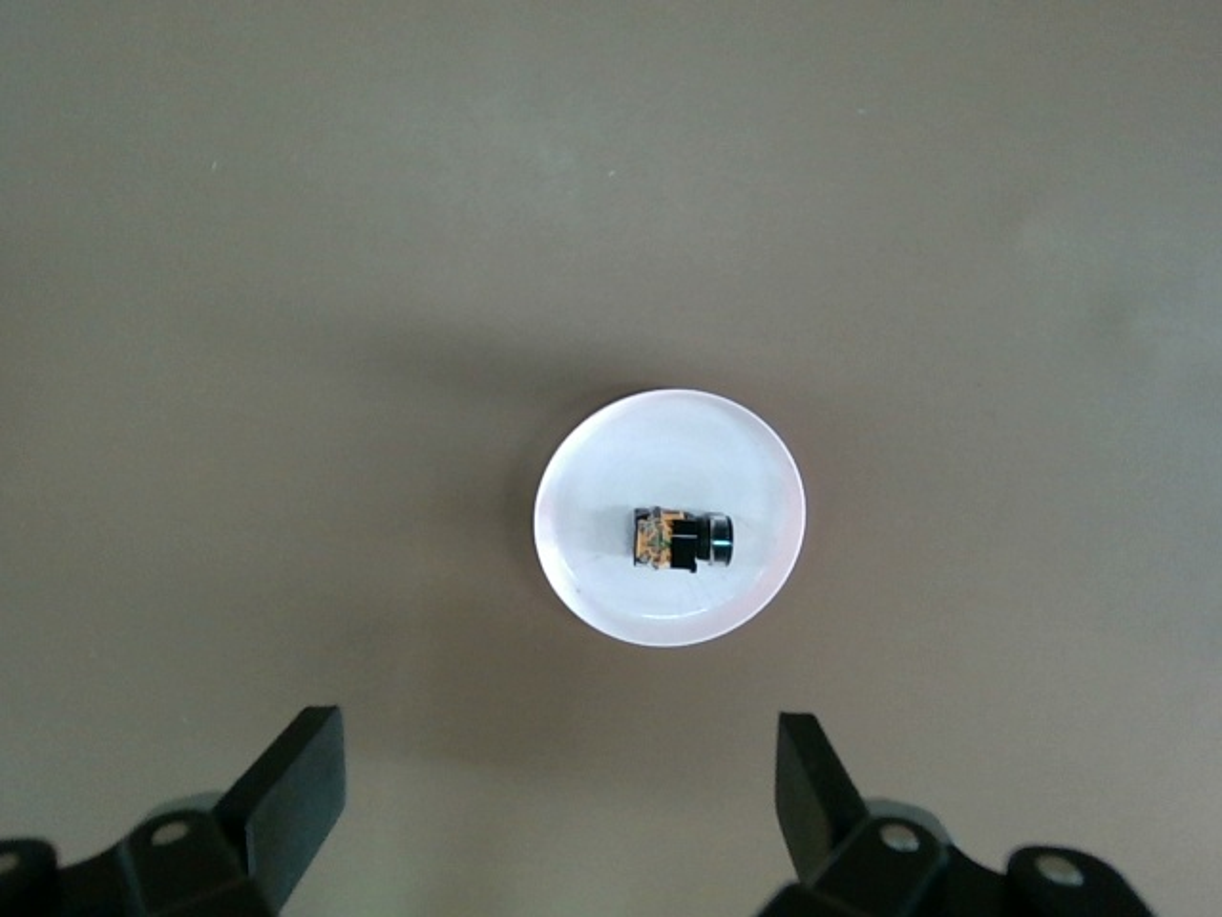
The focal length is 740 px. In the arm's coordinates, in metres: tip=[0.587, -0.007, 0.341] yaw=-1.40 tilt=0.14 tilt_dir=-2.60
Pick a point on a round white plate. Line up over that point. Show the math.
Round white plate: pixel (673, 447)
Where the gripper would land: (568, 427)
Gap right in the picture: about 0.069 m
Gap up in the picture: about -0.015 m
Picture right, in the arm's axes = (cos(yaw), sin(yaw)) = (cos(-1.40), sin(-1.40)) = (0.170, -0.985)
Picture up, in the arm's axes = (-sin(yaw), cos(yaw)) = (0.985, 0.170)
Move = gap right * picture right + gap up * picture up = 0.069 * (0.170, -0.985) + (-0.015) * (0.985, 0.170) = (-0.003, -0.071) m
Target = tip + move = (0.587, -0.007) + (-0.003, -0.071) = (0.584, -0.078) m
Length of the move = sqrt((-0.003)^2 + (-0.071)^2) = 0.071 m
Lined up before the move (within 0.02 m)? 0.071 >= 0.02, so no
